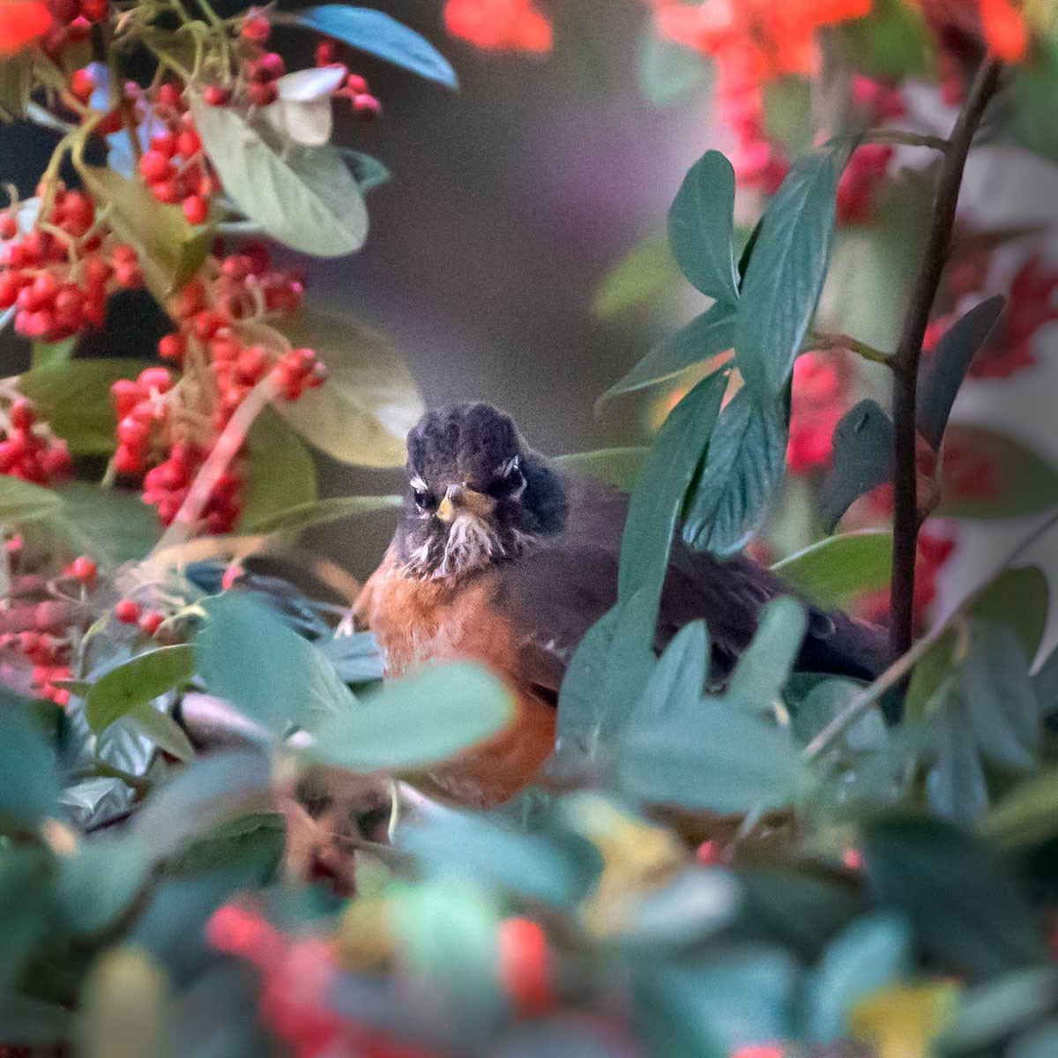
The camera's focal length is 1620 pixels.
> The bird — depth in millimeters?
523
